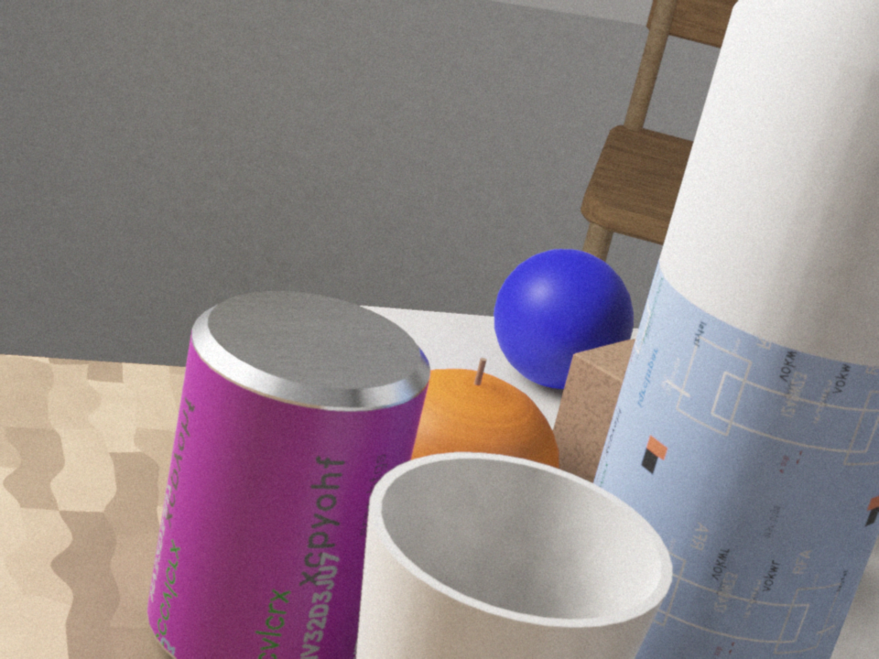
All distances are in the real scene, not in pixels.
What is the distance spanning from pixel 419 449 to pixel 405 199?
2572 millimetres

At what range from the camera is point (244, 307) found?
467 mm

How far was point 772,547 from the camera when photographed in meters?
0.431

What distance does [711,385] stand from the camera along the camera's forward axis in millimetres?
421

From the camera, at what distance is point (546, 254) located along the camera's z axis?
707mm

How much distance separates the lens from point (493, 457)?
42.7cm

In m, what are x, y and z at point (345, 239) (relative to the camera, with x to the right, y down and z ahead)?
(-0.175, -0.168, 2.802)

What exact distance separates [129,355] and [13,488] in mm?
1670

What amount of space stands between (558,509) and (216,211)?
7.934 ft

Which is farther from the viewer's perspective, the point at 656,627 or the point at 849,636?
the point at 849,636

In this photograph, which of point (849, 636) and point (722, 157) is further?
point (849, 636)

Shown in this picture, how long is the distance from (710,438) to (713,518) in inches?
0.95

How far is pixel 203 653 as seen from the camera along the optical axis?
46.5 centimetres

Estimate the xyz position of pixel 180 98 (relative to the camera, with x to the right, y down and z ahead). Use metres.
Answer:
(-0.582, -0.520, 3.380)

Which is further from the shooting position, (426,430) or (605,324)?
(605,324)

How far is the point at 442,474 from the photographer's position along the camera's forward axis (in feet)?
1.382

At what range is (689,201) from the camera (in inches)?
16.80

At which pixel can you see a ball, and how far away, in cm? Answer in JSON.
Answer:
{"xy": [559, 313], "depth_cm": 68.5}
